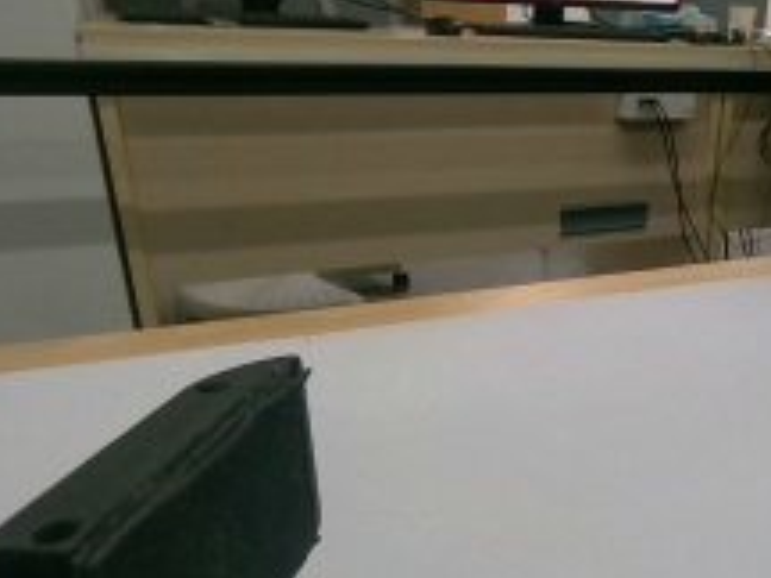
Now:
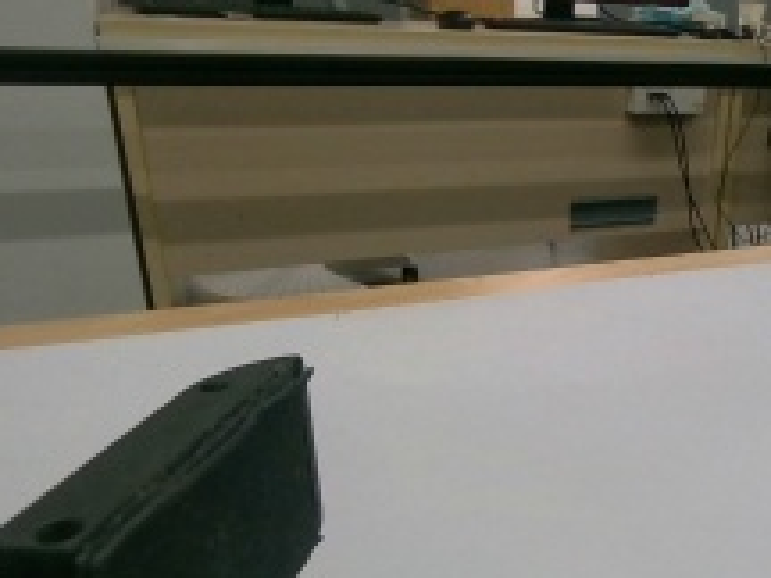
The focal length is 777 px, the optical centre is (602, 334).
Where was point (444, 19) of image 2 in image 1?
[432, 26]
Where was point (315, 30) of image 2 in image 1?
[303, 37]
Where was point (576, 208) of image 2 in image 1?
[566, 215]
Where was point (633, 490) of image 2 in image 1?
[614, 524]
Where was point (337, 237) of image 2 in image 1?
[328, 245]
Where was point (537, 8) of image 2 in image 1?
[527, 14]
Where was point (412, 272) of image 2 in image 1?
[403, 280]
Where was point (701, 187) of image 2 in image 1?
[692, 192]
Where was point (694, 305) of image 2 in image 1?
[680, 322]
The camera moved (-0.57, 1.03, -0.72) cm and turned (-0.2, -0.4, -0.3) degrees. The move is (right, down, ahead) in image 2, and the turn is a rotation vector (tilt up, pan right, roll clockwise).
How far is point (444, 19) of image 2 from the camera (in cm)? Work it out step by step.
Same point in image 1: (432, 26)
Lens distortion: small
Corrected for the turn = (432, 26) rotated by (0.2, 0.4, 0.3) degrees = (439, 22)
Shift in x = 439 − 444 = -5 px, too small to triangulate
Depth ≈ 150.3 cm
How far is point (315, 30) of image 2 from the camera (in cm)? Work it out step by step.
Same point in image 1: (303, 37)
Lens distortion: small
Corrected for the turn = (303, 37) rotated by (0.2, 0.4, 0.3) degrees = (310, 33)
Shift in x = 310 − 315 = -5 px, too small to triangulate
Depth ≈ 130.7 cm
